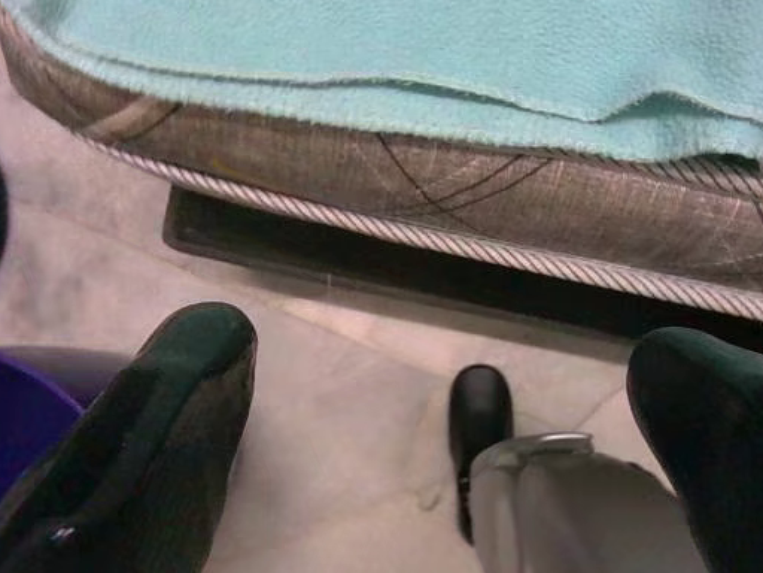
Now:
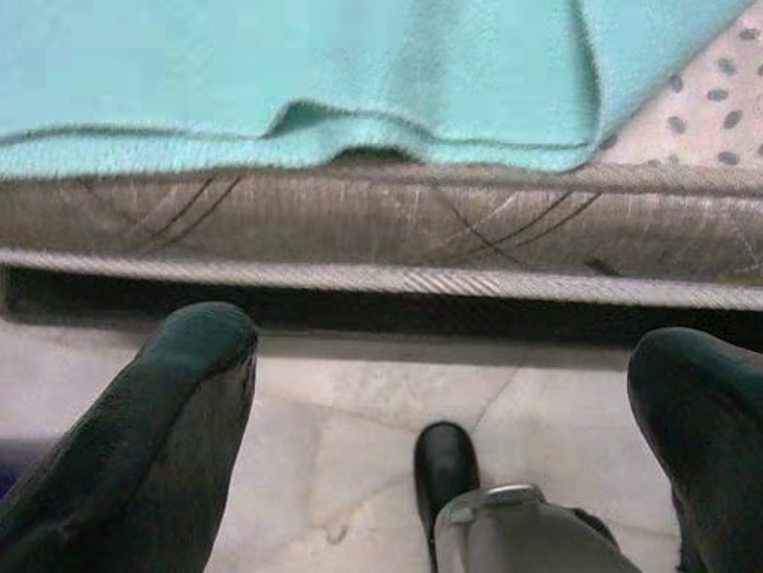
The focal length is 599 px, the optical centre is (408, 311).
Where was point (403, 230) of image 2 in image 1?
[702, 241]
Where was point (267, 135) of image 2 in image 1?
[601, 120]
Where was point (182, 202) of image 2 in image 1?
[481, 174]
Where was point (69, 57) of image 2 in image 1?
[405, 4]
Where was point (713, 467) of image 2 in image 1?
on the gripper
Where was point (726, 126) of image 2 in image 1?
out of view
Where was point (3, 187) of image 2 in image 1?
[298, 130]
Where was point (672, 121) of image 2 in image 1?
out of view
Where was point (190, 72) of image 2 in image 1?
[533, 39]
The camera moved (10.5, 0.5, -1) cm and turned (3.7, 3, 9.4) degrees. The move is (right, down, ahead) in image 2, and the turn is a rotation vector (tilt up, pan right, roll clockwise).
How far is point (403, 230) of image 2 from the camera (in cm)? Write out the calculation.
Match in image 1: (702, 241)
Lens distortion: small
Corrected for the turn = (702, 241) rotated by (-3.7, -3, -9.4) degrees = (650, 238)
Parallax in x = 650 - 403 = 247 px
Pixels from centre = 650 - 408 = 242 px
Depth = (focal length * move right - pixels from centre * move ahead) / parallax = (599 * 10.5 - 242 * (-1)) / 247 = (6289.5 - (-242)) / 247 = 6531.5 / 247 = 26.4 cm
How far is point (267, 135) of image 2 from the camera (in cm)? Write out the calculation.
Match in image 1: (601, 120)
Lens distortion: small
Corrected for the turn = (601, 120) rotated by (-3.7, -3, -9.4) degrees = (534, 139)
Parallax in x = 534 - 267 = 267 px
Pixels from centre = 534 - 408 = 126 px
Depth = (focal length * move right - pixels from centre * move ahead) / parallax = (599 * 10.5 - 126 * (-1)) / 267 = (6289.5 - (-126)) / 267 = 6415.5 / 267 = 24.0 cm
